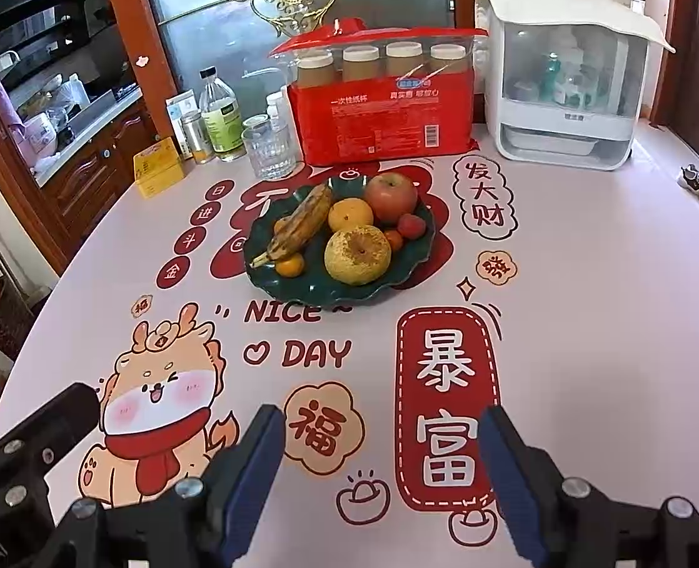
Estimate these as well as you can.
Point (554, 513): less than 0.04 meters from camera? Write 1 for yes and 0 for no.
0
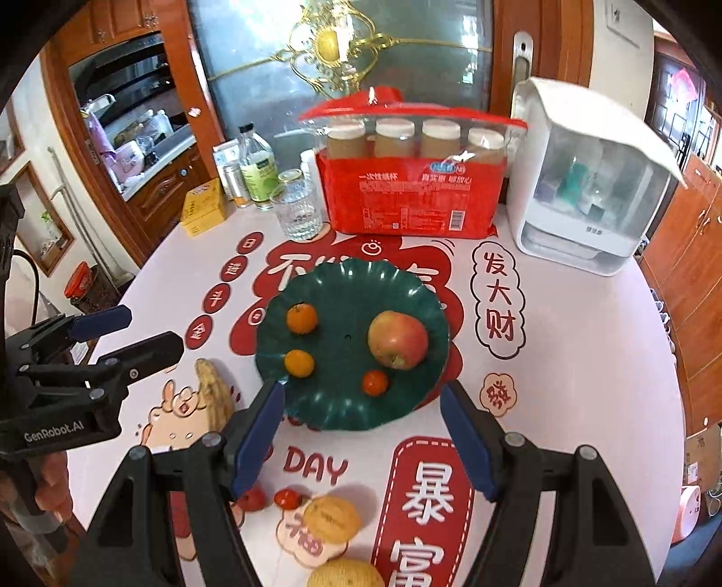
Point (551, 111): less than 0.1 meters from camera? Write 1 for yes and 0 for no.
0
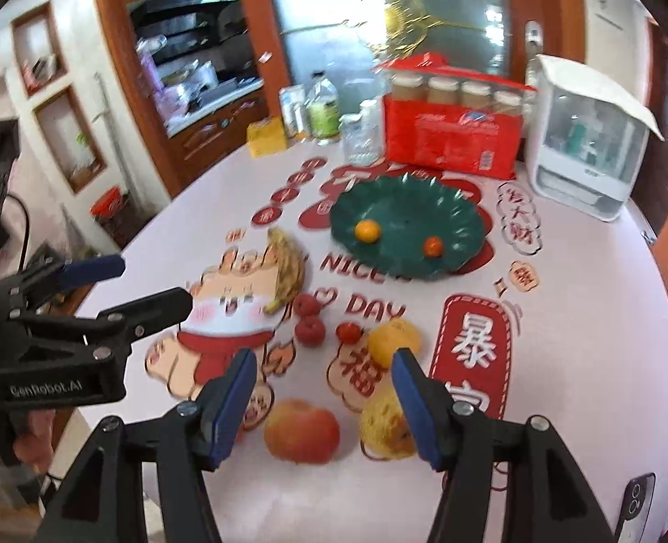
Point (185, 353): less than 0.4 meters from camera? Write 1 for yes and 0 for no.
1
